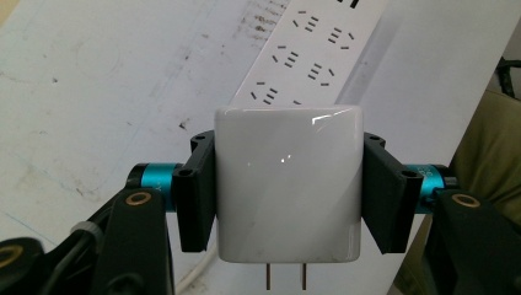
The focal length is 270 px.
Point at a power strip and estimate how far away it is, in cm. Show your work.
Location: (299, 73)
Opposite edges: (273, 31), (348, 75)
Apparent size = sqrt((348 - 273)^2 + (75 - 31)^2) = 87 px
Physical size ≈ 8.5 cm
Distance from the camera = focal length * physical size / apparent size = 270 * 8.5 / 87 = 26.4 cm
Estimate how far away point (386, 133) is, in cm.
27.4
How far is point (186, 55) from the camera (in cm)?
29.2
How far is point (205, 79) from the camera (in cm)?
28.8
